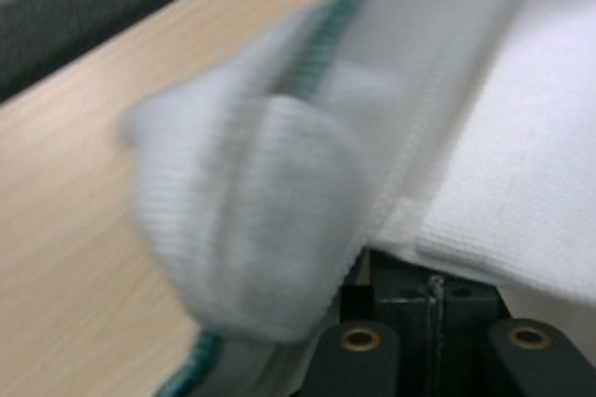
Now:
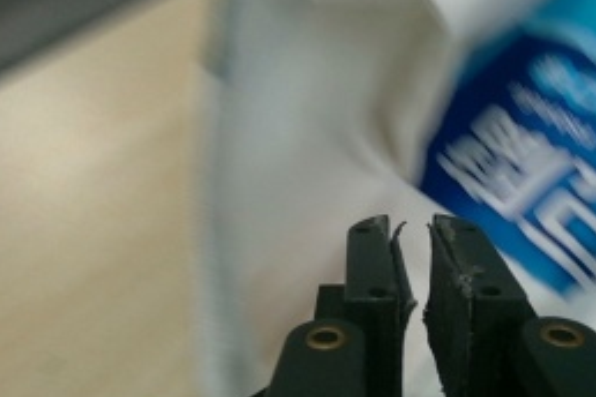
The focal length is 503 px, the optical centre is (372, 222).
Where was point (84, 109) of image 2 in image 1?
[43, 179]
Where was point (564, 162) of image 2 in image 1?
hidden
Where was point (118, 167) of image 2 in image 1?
[82, 254]
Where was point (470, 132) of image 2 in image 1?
hidden
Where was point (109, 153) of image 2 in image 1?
[72, 236]
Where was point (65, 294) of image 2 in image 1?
out of view
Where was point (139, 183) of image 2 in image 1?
[105, 275]
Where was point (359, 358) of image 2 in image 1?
on the gripper
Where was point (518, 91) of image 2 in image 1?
hidden
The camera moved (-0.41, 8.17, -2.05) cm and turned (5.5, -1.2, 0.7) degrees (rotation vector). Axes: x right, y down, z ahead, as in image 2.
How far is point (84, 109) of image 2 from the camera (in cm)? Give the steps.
Match in image 1: (43, 179)
Lens distortion: small
Without the rotation = (43, 179) rotated by (-5.5, 1.2, -0.7) degrees = (59, 232)
Shift in y = 232 − 109 = 123 px
Pixels from centre = 232 − 222 = 10 px
Depth = (focal length × move down − pixels from centre × move ahead) ÷ shift = (503 × 8.17 − 10 × (-2.05)) ÷ 123 = (4109.51 − (-20.5)) ÷ 123 = 4130.01 ÷ 123 = 33.6 cm
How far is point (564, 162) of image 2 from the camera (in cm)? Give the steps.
Match in image 1: hidden, so can't triangulate
Depth by eye ≈ 19.0 cm
